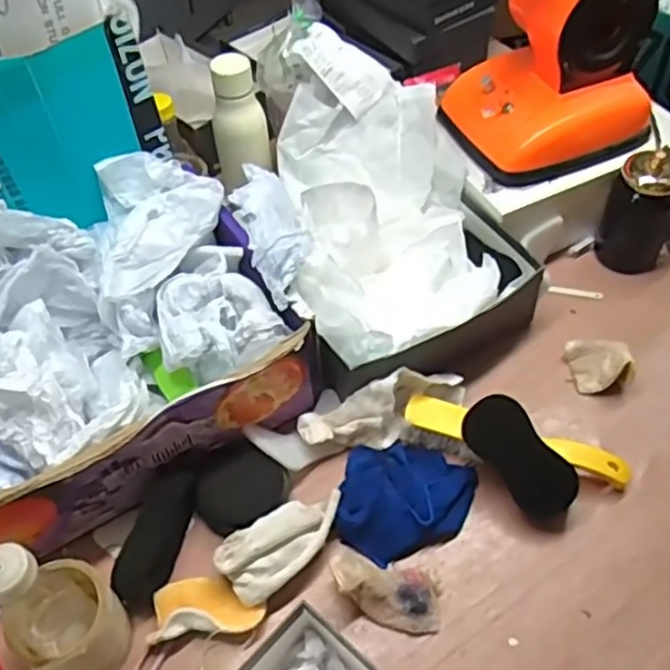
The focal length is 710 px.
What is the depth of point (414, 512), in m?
0.693
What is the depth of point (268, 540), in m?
0.656
